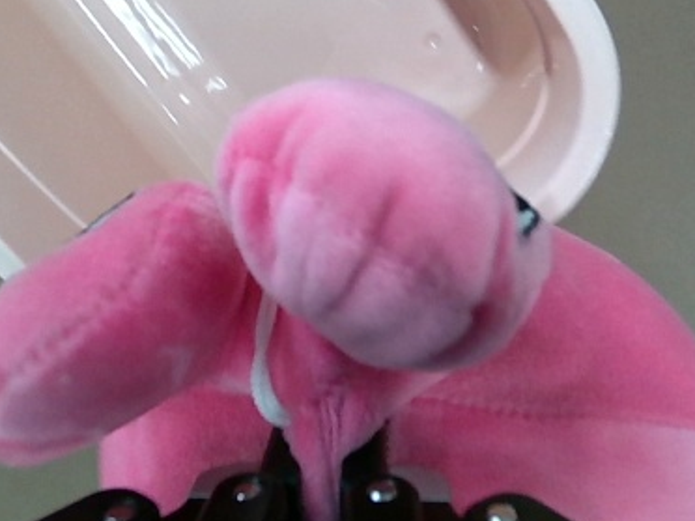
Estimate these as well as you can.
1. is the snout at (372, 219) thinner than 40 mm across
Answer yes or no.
no
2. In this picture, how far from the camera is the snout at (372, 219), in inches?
It's about 4.7 in away.
